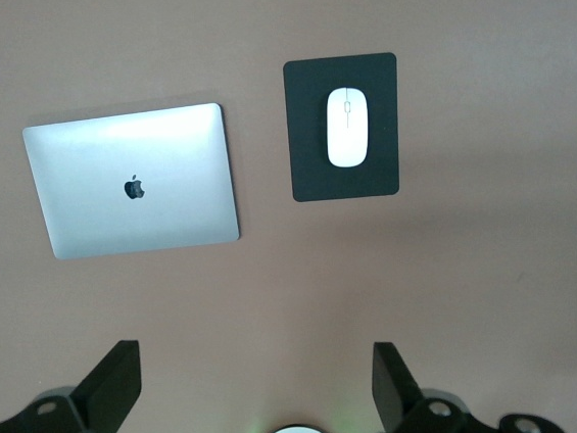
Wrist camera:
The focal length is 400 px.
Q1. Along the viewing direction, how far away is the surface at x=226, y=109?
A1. 23.1 inches

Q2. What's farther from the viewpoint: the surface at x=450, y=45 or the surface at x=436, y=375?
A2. the surface at x=436, y=375

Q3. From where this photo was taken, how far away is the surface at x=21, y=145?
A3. 23.4 inches

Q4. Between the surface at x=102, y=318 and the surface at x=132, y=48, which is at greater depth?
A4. the surface at x=102, y=318

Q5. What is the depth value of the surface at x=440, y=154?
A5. 23.8 inches

